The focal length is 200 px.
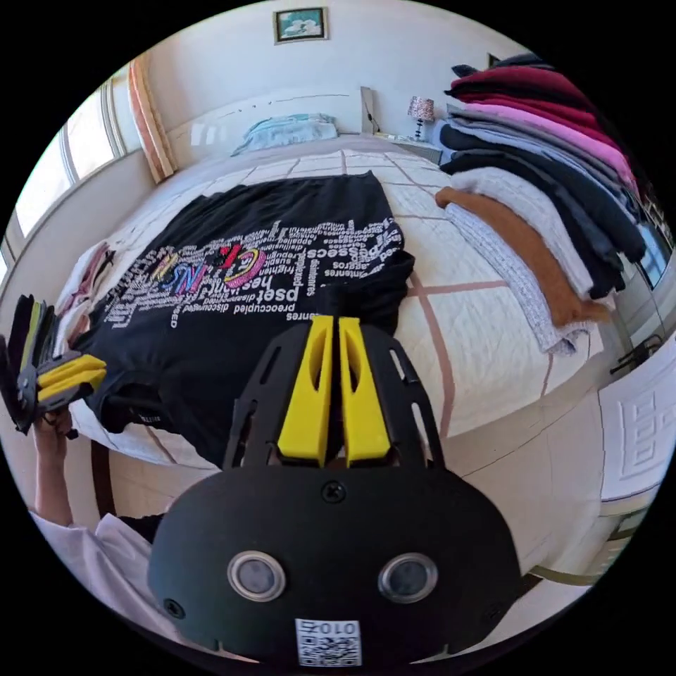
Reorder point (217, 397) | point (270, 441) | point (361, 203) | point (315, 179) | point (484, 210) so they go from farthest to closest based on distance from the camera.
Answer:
point (315, 179) > point (361, 203) > point (484, 210) > point (217, 397) > point (270, 441)

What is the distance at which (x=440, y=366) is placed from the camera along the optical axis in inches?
7.51

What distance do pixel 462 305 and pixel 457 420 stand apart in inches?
5.42

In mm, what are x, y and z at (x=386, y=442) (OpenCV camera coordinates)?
(16, 33, 62)

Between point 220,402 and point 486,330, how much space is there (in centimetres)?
31.3

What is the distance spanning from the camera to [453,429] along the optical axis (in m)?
0.195

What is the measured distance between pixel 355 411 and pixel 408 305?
0.587 ft

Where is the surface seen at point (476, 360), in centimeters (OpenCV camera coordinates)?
(15.3, 1.7, 18.9)

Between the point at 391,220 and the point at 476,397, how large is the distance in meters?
0.286

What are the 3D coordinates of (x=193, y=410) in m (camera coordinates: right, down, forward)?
(-0.162, 0.073, 0.179)

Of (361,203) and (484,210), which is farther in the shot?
(361,203)

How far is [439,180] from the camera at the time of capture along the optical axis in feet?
1.421

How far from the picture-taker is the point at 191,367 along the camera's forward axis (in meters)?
0.197

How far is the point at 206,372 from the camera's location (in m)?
0.194

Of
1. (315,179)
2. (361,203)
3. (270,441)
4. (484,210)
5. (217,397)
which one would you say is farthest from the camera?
(315,179)

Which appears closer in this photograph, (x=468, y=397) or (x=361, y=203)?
(x=468, y=397)

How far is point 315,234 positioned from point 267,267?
0.308ft

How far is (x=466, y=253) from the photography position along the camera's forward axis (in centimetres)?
26.1

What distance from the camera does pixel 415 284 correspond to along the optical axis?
0.758 ft

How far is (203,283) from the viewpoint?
249 millimetres

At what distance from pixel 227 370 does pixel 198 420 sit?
67 millimetres

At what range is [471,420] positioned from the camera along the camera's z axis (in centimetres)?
19.4

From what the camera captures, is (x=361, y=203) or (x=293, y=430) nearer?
(x=293, y=430)
